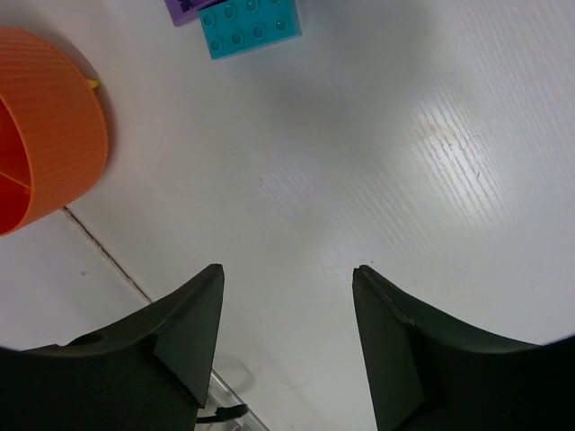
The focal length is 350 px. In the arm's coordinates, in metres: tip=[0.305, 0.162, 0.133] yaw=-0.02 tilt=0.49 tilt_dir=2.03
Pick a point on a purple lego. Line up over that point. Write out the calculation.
Purple lego: at (182, 15)
Going straight down, the gripper lands at: (333, 172)
Error right in the image ≈ -0.103 m
Error up in the image ≈ 0.110 m
Image right, in the arm's axes = (cos(yaw), sin(yaw)) = (cos(-0.02), sin(-0.02)) = (1.000, -0.020)
Image up, in the arm's axes = (-sin(yaw), cos(yaw)) = (0.020, 1.000)
Move = error right * image right + error up * image up = -0.103 * (1.000, -0.020) + 0.110 * (0.020, 1.000) = (-0.101, 0.112) m
Goal = tip + move = (0.305, 0.162) + (-0.101, 0.112) = (0.204, 0.274) m
Length of the move = sqrt((-0.101)^2 + 0.112^2) = 0.151 m
Lined up before moving (within 0.02 m)? 0.151 >= 0.02, so no
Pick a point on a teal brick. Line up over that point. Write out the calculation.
Teal brick: at (238, 26)
Going straight down, the gripper lands at: (333, 172)
Error right in the image ≈ -0.065 m
Error up in the image ≈ 0.103 m
Image right, in the arm's axes = (cos(yaw), sin(yaw)) = (cos(-0.02), sin(-0.02)) = (1.000, -0.020)
Image up, in the arm's axes = (-sin(yaw), cos(yaw)) = (0.020, 1.000)
Move = error right * image right + error up * image up = -0.065 * (1.000, -0.020) + 0.103 * (0.020, 1.000) = (-0.063, 0.104) m
Goal = tip + move = (0.305, 0.162) + (-0.063, 0.104) = (0.242, 0.266) m
Length of the move = sqrt((-0.063)^2 + 0.104^2) = 0.122 m
Lined up before moving (within 0.02 m)? 0.122 >= 0.02, so no
